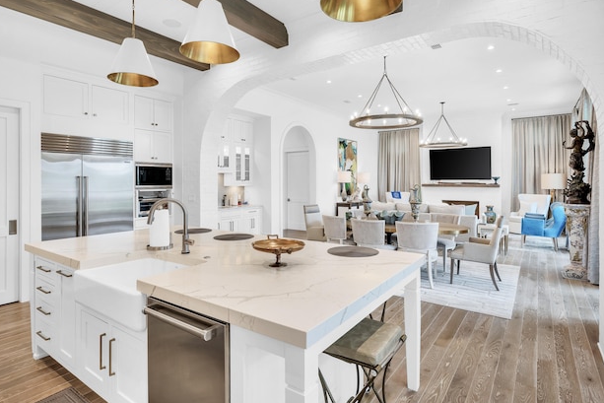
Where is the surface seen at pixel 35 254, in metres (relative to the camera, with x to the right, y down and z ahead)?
(-1.89, 0.38, 2.41)

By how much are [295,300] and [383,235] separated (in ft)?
11.5

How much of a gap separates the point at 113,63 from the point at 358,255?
2043 mm

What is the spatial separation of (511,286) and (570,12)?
315 centimetres

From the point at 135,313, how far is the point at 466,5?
3395mm

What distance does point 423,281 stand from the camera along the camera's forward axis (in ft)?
15.0

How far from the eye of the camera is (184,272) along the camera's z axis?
5.49ft

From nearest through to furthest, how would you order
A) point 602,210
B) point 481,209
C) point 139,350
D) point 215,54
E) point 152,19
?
point 139,350, point 215,54, point 602,210, point 152,19, point 481,209

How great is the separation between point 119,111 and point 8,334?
2.95 m

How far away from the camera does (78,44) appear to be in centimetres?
409

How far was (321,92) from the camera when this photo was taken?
6940 millimetres

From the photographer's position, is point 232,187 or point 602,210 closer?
point 602,210

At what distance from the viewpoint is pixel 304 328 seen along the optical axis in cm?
103

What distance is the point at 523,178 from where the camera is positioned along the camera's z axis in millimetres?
8812

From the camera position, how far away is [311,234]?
5.86 metres

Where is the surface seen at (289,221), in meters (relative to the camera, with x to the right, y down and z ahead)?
(-0.36, 0.55, 9.46)

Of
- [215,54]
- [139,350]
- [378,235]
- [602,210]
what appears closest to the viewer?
[139,350]

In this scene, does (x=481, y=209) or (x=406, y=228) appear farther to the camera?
(x=481, y=209)

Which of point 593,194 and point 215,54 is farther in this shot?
point 593,194

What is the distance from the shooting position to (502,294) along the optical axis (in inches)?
159

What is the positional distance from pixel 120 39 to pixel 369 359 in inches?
170

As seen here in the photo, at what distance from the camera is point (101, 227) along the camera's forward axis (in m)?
4.40

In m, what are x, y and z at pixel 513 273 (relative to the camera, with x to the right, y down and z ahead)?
(3.09, 1.05, 4.97)
